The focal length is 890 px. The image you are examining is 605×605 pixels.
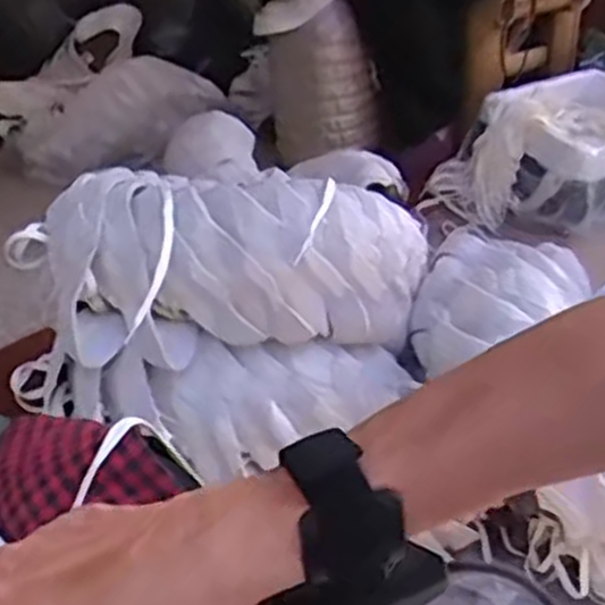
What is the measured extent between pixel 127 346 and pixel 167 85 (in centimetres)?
109.7

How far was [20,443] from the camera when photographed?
0.49m

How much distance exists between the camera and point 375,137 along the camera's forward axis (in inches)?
66.24

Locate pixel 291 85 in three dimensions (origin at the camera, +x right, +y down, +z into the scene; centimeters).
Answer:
(-1.9, -39.7, 167.3)

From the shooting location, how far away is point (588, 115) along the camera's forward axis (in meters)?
1.68

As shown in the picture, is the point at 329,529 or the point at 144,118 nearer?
the point at 329,529

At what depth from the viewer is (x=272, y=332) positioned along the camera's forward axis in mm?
838

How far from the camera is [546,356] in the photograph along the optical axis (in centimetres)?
31.3

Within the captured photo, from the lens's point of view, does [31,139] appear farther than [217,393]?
Yes

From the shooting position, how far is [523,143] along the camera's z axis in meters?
1.51

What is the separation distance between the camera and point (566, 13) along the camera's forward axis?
72.50 inches

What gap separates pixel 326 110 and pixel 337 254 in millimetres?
856

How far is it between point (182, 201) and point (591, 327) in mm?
585

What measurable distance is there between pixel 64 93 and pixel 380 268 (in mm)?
1102

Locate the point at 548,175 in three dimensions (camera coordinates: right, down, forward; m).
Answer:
(0.426, -0.220, 1.533)

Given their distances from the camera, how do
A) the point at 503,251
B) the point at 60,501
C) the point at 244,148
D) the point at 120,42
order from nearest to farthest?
the point at 60,501 < the point at 503,251 < the point at 244,148 < the point at 120,42

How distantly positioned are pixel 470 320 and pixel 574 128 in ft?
3.05

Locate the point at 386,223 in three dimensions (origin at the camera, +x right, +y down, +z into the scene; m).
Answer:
(0.085, -0.080, 0.904)

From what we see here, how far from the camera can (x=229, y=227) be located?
33.21 inches

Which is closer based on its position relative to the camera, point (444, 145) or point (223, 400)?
point (223, 400)

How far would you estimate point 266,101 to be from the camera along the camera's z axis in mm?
1883

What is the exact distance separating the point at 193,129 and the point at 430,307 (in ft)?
2.24

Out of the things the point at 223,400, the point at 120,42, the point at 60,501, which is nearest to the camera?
the point at 60,501
